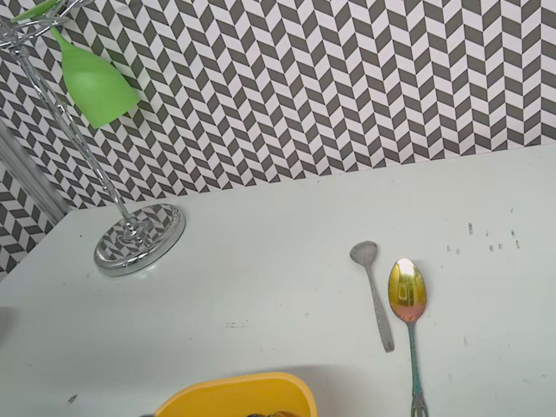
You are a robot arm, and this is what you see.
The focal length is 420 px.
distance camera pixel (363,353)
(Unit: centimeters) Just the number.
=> 43.7
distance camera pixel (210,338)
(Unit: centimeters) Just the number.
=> 52.5
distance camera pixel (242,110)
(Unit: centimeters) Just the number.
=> 70.3
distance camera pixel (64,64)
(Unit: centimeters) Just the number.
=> 68.4
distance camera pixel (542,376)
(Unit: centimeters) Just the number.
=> 35.5
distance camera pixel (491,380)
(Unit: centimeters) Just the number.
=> 36.9
